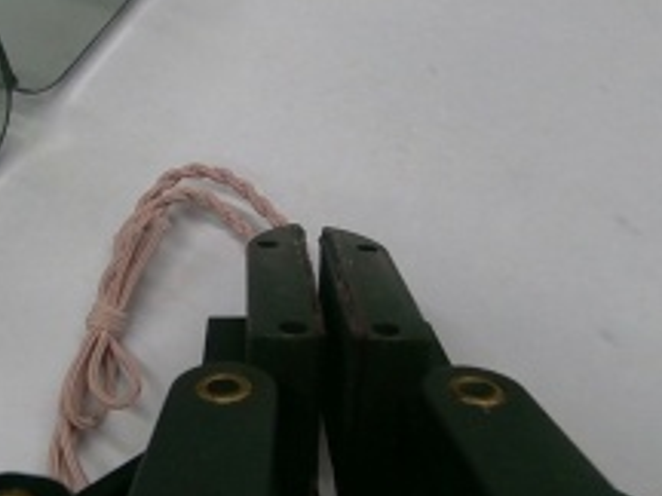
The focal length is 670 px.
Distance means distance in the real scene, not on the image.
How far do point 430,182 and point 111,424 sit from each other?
0.254 feet

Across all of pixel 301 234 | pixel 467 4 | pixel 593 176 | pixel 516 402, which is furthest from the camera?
pixel 467 4

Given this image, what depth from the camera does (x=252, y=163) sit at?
13.6 centimetres

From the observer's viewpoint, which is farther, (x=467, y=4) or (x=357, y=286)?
(x=467, y=4)

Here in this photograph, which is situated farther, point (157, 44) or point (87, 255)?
point (157, 44)

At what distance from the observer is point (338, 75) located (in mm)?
152

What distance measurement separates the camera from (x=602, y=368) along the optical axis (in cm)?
12.0

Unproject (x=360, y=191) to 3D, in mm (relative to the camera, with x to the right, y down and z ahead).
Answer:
(5, -11, 135)

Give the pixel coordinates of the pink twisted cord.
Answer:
(105, 323)

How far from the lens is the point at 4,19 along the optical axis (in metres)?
0.150

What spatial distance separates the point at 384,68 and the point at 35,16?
8.3 cm

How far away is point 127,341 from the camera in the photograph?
0.364 ft

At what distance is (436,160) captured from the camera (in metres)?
0.142

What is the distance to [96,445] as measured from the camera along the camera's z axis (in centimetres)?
10.1

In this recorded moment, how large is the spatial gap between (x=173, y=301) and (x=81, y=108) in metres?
0.052

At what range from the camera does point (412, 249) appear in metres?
0.129

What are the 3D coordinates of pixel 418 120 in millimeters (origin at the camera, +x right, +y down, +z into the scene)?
(18, -27, 147)

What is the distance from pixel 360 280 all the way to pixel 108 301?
51 mm
